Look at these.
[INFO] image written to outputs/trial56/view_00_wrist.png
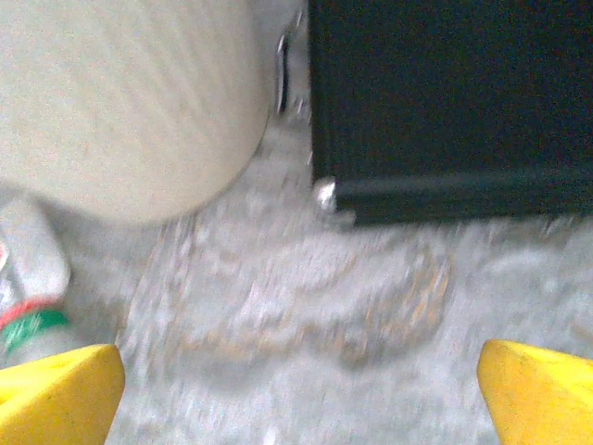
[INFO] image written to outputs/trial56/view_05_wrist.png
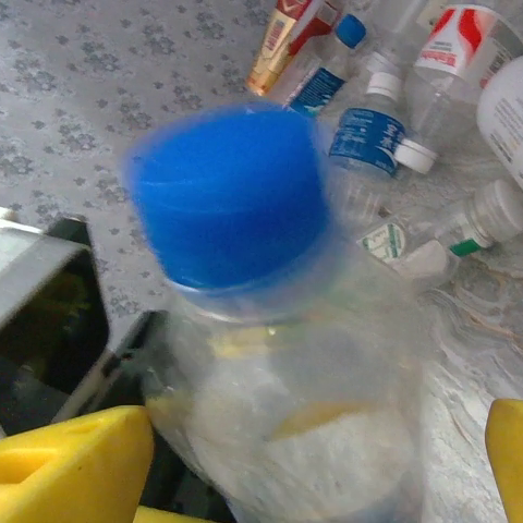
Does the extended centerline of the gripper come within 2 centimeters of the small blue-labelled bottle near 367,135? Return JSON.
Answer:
{"value": false}
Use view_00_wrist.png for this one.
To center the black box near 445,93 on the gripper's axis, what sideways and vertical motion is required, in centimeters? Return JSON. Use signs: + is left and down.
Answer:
{"left_cm": -9.6, "down_cm": -4.8}
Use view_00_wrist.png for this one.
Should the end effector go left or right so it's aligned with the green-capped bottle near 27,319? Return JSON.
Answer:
{"value": "left"}
